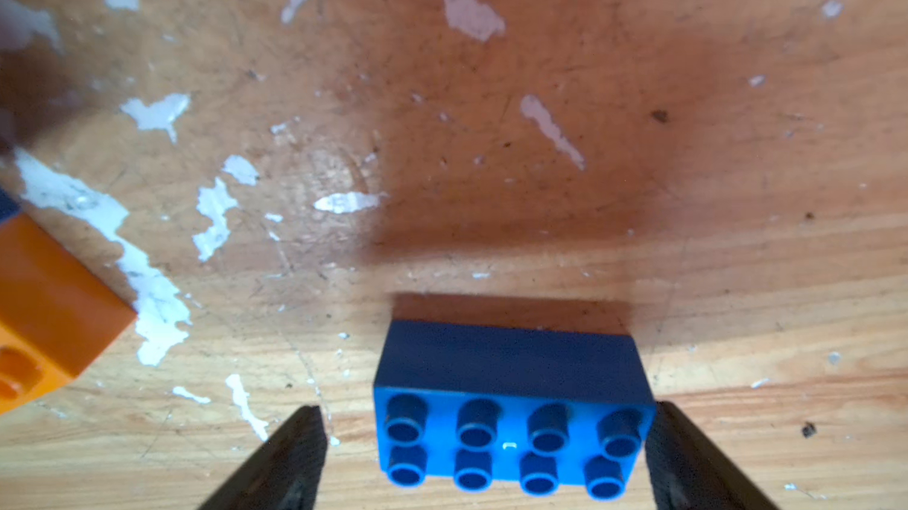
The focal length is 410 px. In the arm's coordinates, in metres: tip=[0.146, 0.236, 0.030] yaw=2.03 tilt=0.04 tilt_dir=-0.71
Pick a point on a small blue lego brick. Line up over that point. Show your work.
Small blue lego brick: pixel (530, 408)
Where the gripper would land: (491, 427)
Gap right in the picture ≈ 0.008 m
Gap up in the picture ≈ 0.008 m
Picture right, in the arm's axes = (cos(yaw), sin(yaw)) = (cos(2.03), sin(2.03)) = (-0.443, 0.896)
Picture up, in the arm's axes = (-sin(yaw), cos(yaw)) = (-0.896, -0.443)
Move = gap right × picture right + gap up × picture up = 0.008 × (-0.443, 0.896) + 0.008 × (-0.896, -0.443) = (-0.011, 0.004) m
New position = tip + move = (0.146, 0.236) + (-0.011, 0.004) = (0.135, 0.240) m
Length of the move = √((-0.011)² + 0.004²) = 0.012 m
Lined up before moving (within 0.02 m)? 0.012 < 0.02, so yes
